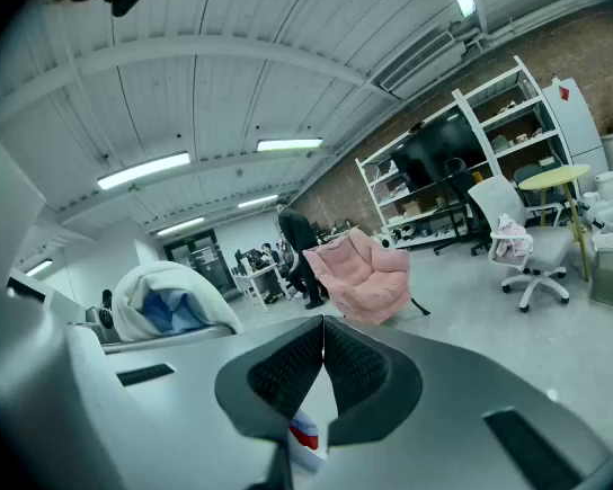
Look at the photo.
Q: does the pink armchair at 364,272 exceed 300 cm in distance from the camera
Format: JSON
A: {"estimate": false}
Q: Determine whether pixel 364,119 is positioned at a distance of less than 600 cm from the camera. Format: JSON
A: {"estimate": true}
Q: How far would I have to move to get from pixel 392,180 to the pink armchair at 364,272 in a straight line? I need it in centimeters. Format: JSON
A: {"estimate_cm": 250.3}
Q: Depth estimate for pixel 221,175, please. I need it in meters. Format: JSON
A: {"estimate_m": 3.318}
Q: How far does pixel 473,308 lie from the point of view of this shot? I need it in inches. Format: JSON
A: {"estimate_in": 35.6}
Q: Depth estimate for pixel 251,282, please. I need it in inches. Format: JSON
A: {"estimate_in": 117.6}
